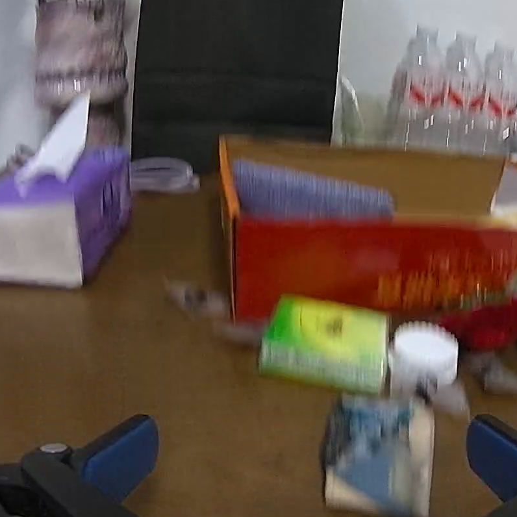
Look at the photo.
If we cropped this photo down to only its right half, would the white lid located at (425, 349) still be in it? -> Yes.
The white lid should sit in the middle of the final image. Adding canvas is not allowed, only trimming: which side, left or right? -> Left.
